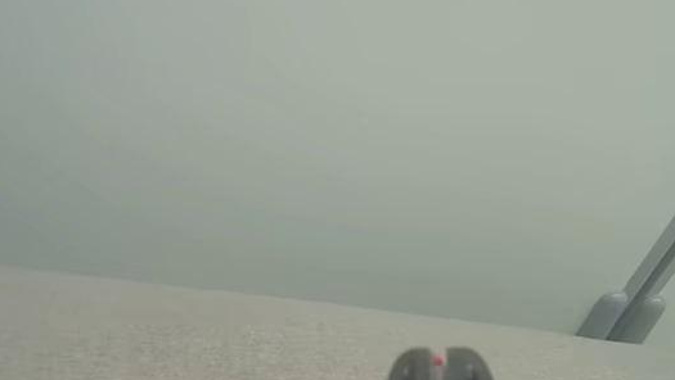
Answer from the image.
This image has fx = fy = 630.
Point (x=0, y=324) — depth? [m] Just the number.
0.262
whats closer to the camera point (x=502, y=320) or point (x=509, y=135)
point (x=509, y=135)
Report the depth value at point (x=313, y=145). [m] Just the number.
0.548
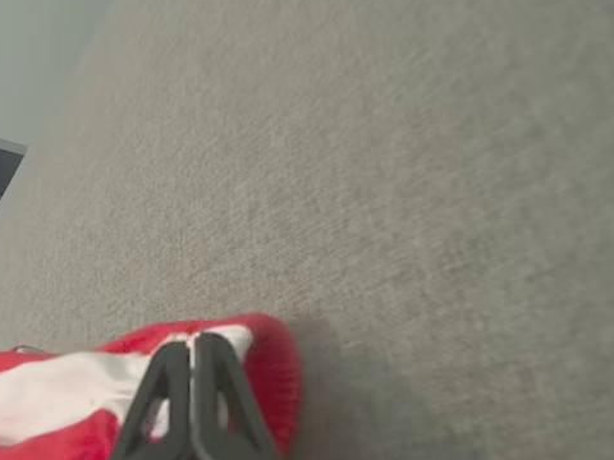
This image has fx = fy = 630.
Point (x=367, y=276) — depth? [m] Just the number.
0.134
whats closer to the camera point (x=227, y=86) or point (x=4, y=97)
point (x=227, y=86)
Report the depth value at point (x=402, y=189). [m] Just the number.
0.133
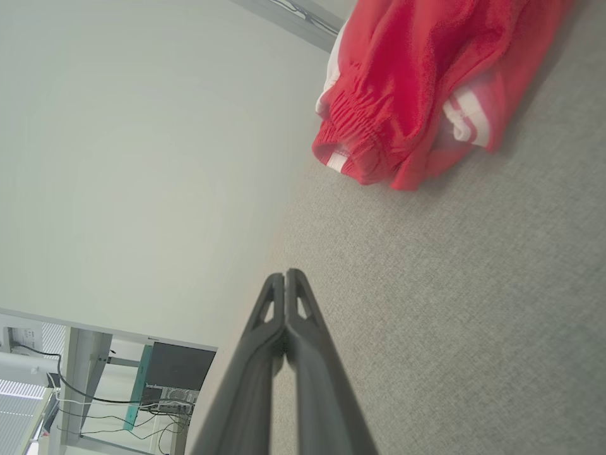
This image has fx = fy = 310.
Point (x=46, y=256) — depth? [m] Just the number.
0.713
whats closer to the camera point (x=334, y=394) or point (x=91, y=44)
point (x=334, y=394)
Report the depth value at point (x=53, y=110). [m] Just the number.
0.588
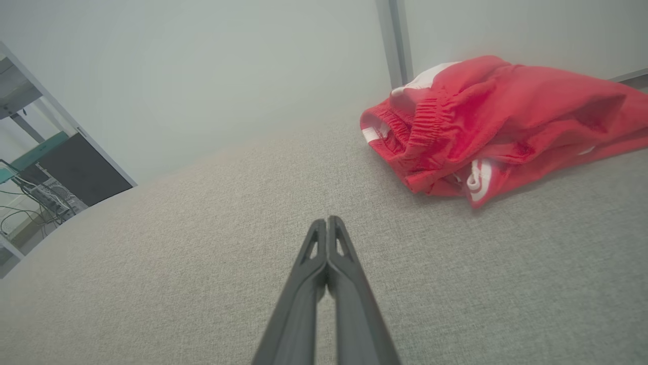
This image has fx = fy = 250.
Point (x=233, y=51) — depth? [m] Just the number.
0.645
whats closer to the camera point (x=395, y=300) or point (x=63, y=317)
point (x=395, y=300)
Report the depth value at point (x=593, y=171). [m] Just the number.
0.177
